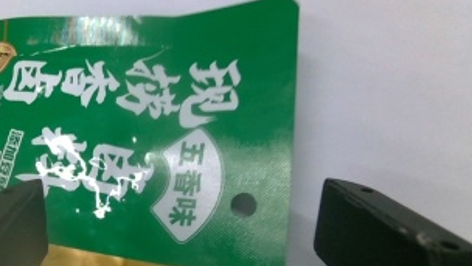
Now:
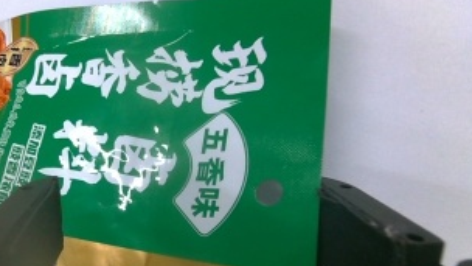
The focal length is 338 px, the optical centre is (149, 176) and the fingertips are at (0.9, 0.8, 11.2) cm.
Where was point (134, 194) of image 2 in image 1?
[112, 202]
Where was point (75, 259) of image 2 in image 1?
[51, 265]
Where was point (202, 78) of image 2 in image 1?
[180, 93]
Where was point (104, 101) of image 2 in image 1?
[84, 110]
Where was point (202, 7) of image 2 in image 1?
[180, 25]
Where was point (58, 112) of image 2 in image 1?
[36, 119]
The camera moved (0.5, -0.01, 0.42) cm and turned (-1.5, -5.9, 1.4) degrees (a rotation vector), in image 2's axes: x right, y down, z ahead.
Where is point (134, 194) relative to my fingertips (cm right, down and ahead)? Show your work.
Match in image 1: (112, 202)
Lens distortion: small
Corrected for the turn = (112, 202) rotated by (1.5, 5.9, -1.4) degrees = (148, 193)
Shift in x = 148 - 134 = 14 px
Pixels from centre = 148 - 149 = -1 px
Depth = (focal length × move right - pixels from centre × move ahead) / shift = (338 × 0.5 - (-1) × 0.42) / 14 = (169 - (-0.42)) / 14 = 169.42 / 14 = 12.1 cm
Right of the camera = (x - centre x) × depth / focal length = (134 - 149) × 12.1 / 338 = -0.5 cm
Down from the camera = (y - centre y) × depth / focal length = (194 - 176) × 12.1 / 338 = 0.6 cm
Offset = (right, down, depth) - fingertips = (-0.5, 0.6, 12.1) - (0.9, 0.8, 11.2) = (-1.4, -0.2, 0.9) cm
Would the fingertips close on that exact spot? maybe
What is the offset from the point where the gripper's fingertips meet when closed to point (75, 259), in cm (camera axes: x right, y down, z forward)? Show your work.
Match in image 1: (51, 265)
Lens distortion: small
Corrected for the turn = (51, 265) rotated by (1.5, 5.9, -1.4) degrees = (90, 255)
Shift in x = 90 - 75 = 15 px
Pixels from centre = 90 - 149 = -59 px
Depth = (focal length × move right - pixels from centre × move ahead) / shift = (338 × 0.5 - (-59) × 0.42) / 15 = (169 - (-24.78)) / 15 = 193.78 / 15 = 12.9 cm
Right of the camera = (x - centre x) × depth / focal length = (75 - 149) × 12.9 / 338 = -2.8 cm
Down from the camera = (y - centre y) × depth / focal length = (259 - 176) × 12.9 / 338 = 3.2 cm
Offset = (right, down, depth) - fingertips = (-2.8, 3.2, 12.9) - (0.9, 0.8, 11.2) = (-3.7, 2.4, 1.7) cm
Would the fingertips close on that exact spot? no
